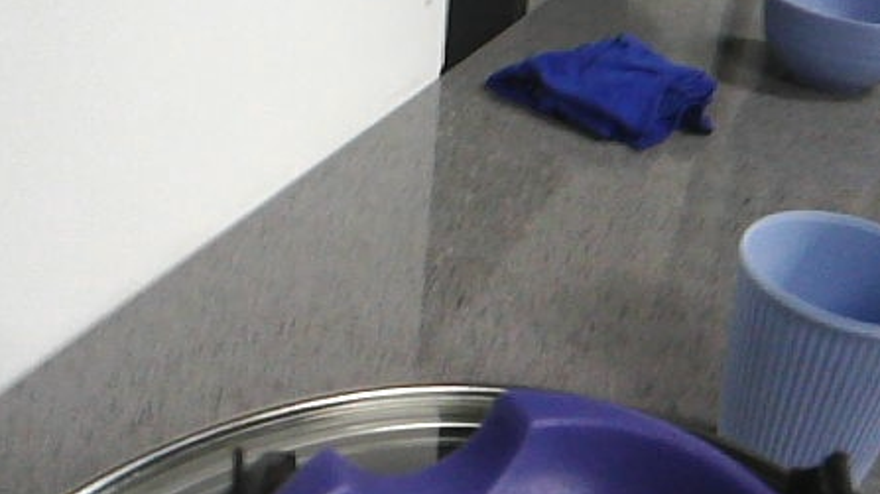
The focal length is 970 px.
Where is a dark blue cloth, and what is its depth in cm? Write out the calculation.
Location: (615, 87)
Endpoints: (540, 55), (711, 126)
Size in pixels = √((711 - 540)² + (126 - 55)²) = 185 px
Actual size ≈ 14.0 cm
Distance = focal length · actual size / size in pixels = 970 · 14.0 / 185 = 73.4 cm
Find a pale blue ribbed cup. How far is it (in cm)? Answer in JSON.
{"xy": [829, 333], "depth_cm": 33.3}
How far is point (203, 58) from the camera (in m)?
0.461
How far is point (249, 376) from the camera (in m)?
0.424
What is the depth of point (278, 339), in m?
0.450
